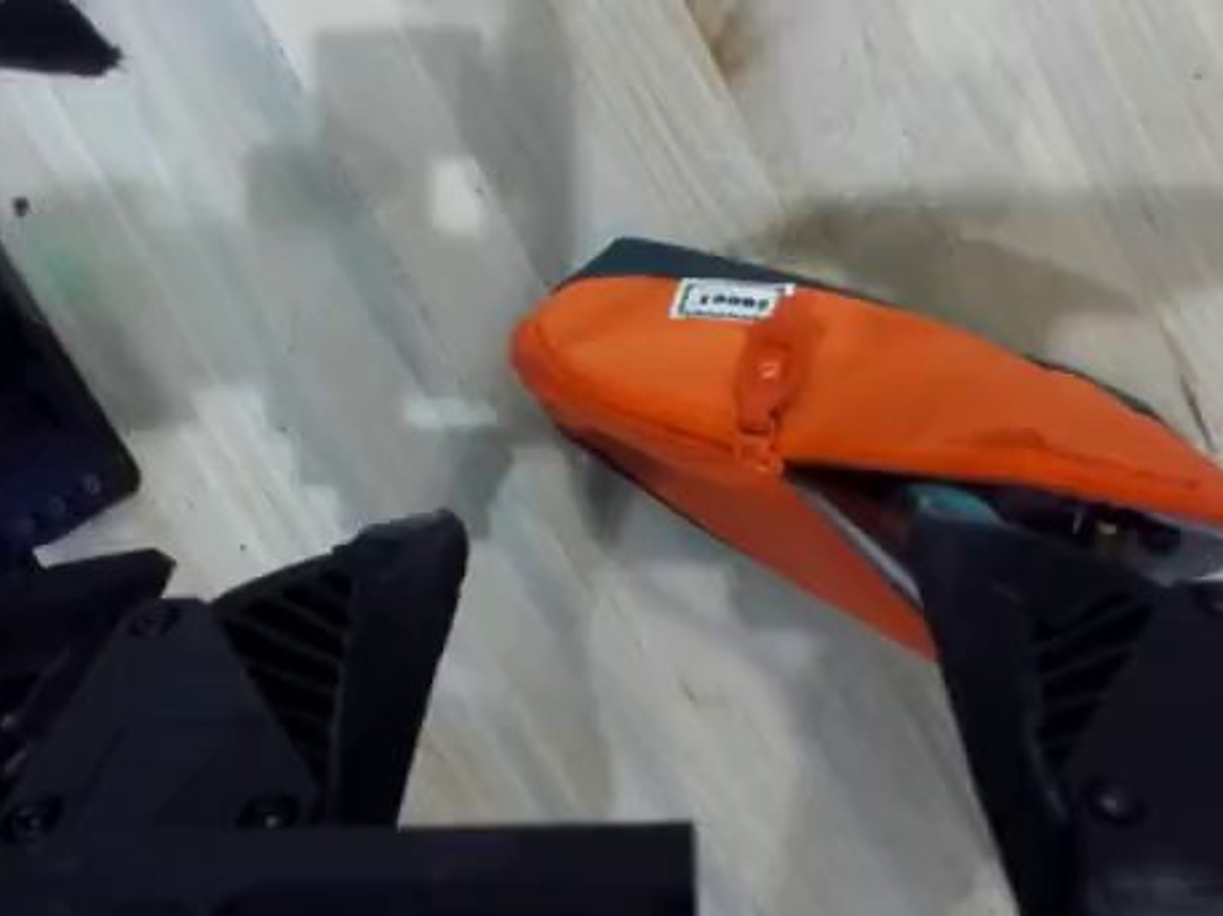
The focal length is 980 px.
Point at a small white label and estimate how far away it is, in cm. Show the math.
Pixel: (741, 303)
Endpoints: (677, 297), (779, 304)
Size in pixels = sqrt((779 - 677)**2 + (304 - 297)**2) = 102 px
Real size ~ 3.3 cm
Depth = focal length * real size / size in pixels = 980 * 3.3 / 102 = 31.7 cm
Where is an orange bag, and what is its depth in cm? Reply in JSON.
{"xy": [724, 372], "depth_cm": 27.7}
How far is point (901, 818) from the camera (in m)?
0.386
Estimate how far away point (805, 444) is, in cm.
25.8
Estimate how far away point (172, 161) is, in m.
0.375
